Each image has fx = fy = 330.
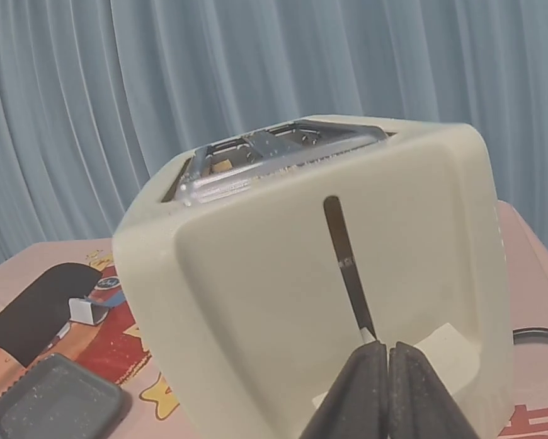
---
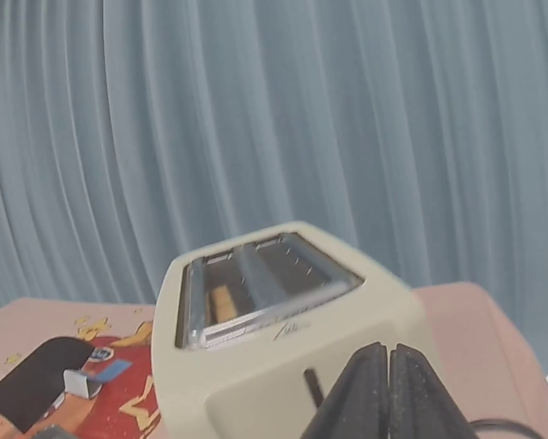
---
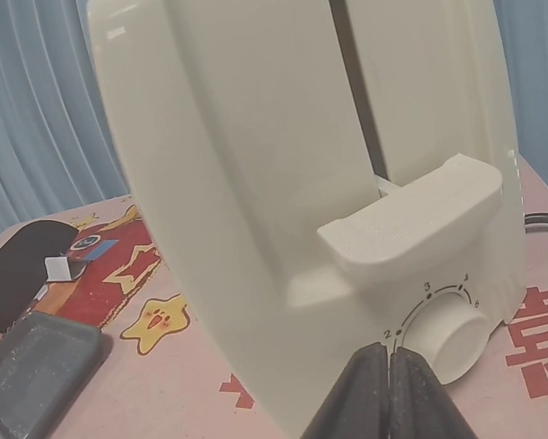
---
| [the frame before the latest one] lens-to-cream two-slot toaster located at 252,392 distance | 11 centimeters |
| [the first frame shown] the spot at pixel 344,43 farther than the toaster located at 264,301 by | 68 centimeters |
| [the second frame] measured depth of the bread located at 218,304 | 18 centimeters |
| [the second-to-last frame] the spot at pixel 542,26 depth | 56 centimeters |
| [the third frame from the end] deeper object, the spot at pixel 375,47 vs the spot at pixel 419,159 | The spot at pixel 375,47 |
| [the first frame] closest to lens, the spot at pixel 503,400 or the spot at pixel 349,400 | The spot at pixel 349,400 |
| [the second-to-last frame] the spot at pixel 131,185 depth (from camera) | 120 centimeters |
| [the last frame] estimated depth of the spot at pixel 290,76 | 7 centimeters |
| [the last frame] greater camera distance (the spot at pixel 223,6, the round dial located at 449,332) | The round dial located at 449,332 |
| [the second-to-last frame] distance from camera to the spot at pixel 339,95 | 85 centimeters |
